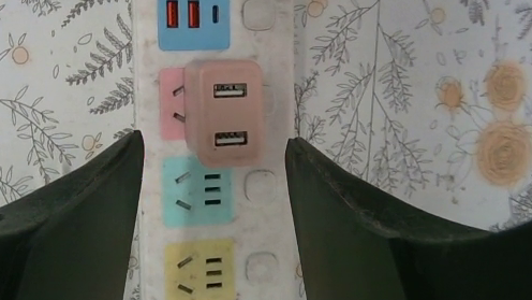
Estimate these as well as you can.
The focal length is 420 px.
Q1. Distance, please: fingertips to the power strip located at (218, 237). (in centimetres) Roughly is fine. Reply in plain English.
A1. Estimated at 8 centimetres.

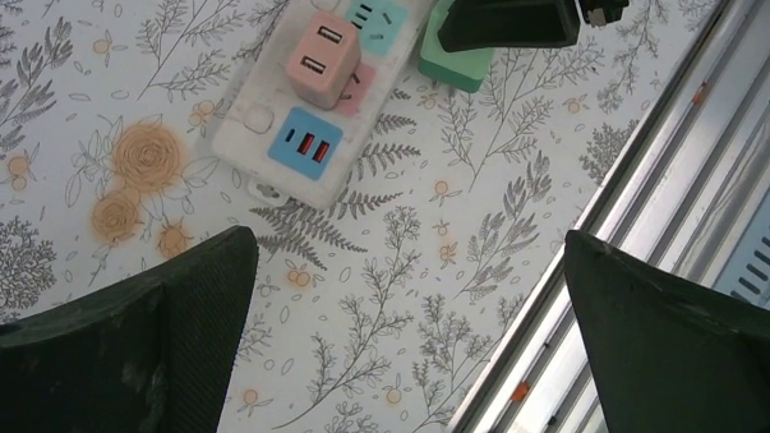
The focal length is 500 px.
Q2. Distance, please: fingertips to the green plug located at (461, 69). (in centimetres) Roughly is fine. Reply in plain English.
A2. Estimated at 17 centimetres.

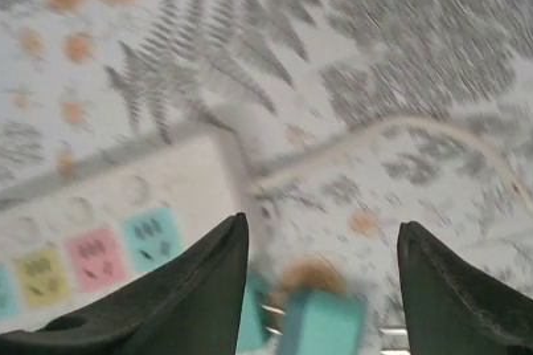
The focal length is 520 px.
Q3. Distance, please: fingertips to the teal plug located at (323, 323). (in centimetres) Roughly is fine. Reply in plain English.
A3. Estimated at 16 centimetres.

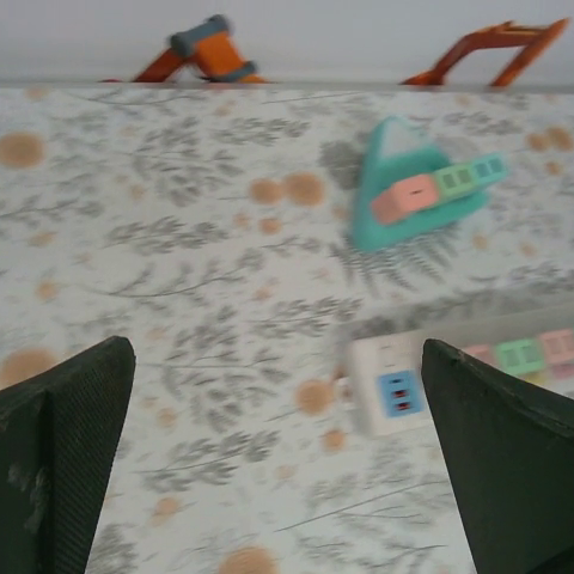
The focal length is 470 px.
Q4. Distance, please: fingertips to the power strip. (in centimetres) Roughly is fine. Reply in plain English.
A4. Estimated at 25 centimetres.

